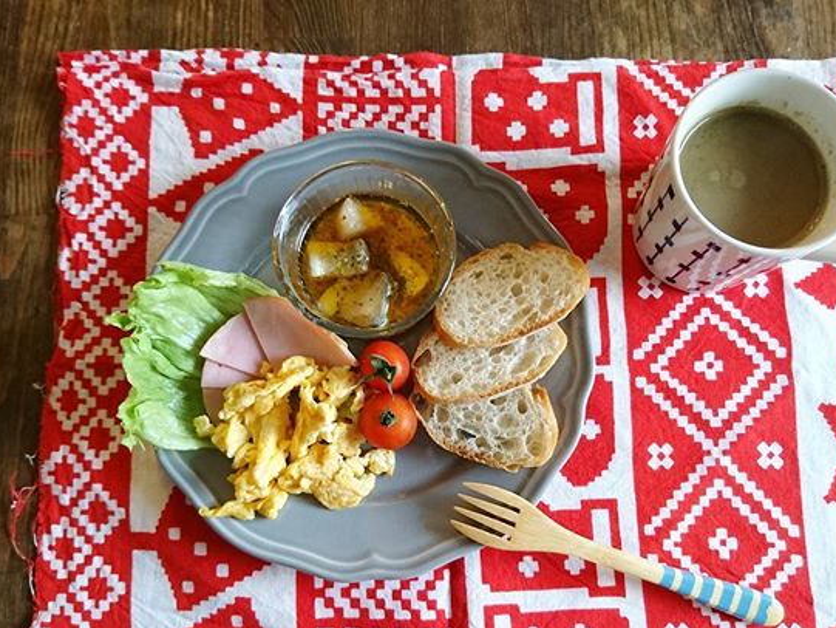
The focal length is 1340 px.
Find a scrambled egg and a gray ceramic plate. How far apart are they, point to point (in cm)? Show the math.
Scrambled egg: at (294, 440), depth ≈ 67.0 cm
Gray ceramic plate: at (422, 464), depth ≈ 69.3 cm
Gap across the image ≈ 6.5 cm
Depth gap = 69.3 - 67.0 = 2.3 cm
Distance = sqrt(gap across the image^2 + depth gap^2) = sqrt(6.5^2 + 2.3^2) = 6.9 cm
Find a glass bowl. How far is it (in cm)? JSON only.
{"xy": [331, 195], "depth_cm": 70.0}
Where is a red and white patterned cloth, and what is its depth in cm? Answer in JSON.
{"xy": [643, 471], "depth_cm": 70.9}
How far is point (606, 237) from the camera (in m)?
0.718
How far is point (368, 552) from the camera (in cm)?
67.9
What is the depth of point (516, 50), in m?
0.738
